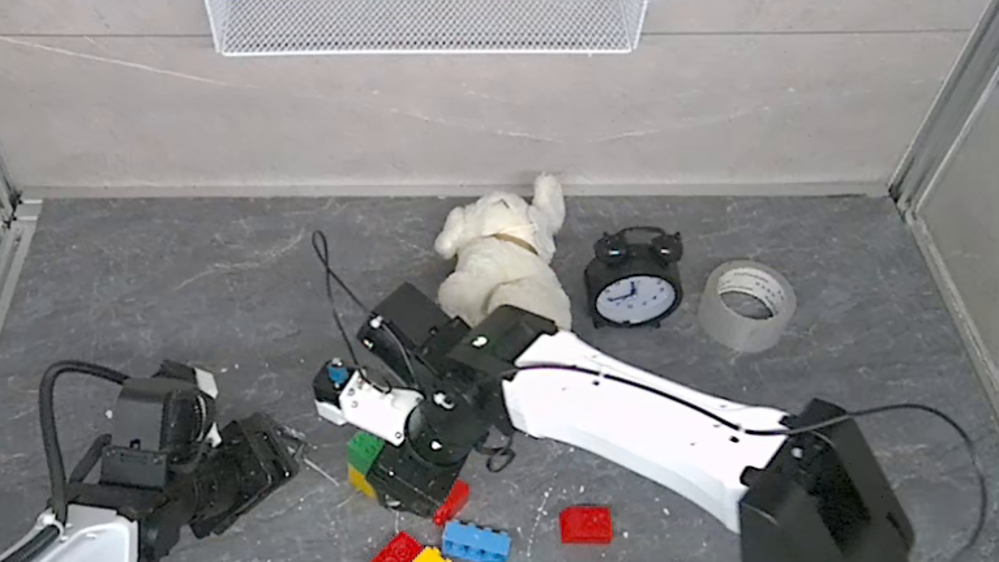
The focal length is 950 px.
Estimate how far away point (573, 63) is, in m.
1.118
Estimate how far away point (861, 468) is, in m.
0.544
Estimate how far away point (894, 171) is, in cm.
125.1
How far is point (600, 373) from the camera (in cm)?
61.8
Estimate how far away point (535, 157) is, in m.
1.226
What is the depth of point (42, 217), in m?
1.228
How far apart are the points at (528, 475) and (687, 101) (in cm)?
50.7
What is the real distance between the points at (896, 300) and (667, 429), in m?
0.706
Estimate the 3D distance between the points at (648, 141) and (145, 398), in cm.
74.7
